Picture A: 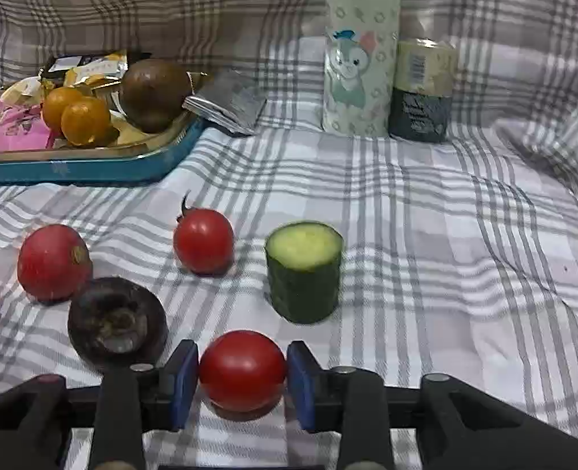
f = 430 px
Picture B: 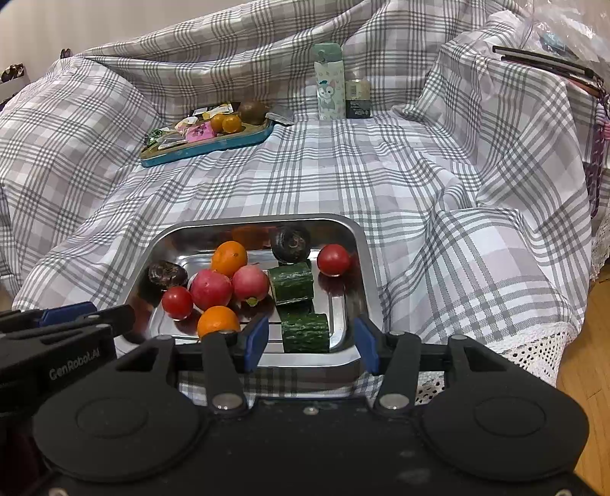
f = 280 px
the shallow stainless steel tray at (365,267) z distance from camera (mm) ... 268
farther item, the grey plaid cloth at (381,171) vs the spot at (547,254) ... grey plaid cloth at (381,171)
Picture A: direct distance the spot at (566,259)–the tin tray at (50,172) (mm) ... 389
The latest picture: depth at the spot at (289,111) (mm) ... 635
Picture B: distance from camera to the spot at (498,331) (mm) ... 136
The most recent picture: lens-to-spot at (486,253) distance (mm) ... 178
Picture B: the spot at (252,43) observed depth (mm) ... 554
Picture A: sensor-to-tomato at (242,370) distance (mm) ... 127
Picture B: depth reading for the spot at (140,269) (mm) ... 282
